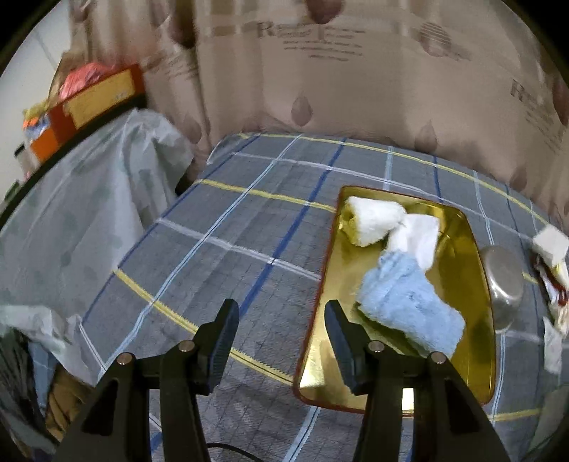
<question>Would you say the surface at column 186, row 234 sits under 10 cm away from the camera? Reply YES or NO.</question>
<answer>NO</answer>
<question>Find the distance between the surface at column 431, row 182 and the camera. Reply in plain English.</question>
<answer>It's about 32.3 cm away.</answer>
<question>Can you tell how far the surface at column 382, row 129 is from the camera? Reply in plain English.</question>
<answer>I'd say 38.3 cm.</answer>
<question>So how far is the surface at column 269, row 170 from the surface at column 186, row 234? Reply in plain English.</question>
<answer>Roughly 18.7 cm in a straight line.</answer>
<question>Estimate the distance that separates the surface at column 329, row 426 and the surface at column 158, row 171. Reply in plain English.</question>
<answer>Approximately 81.0 cm.</answer>
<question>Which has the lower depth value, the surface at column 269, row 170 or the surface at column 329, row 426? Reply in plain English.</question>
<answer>The surface at column 329, row 426 is closer to the camera.</answer>
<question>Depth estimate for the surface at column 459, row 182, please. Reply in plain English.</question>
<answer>It's 31.5 cm away.</answer>
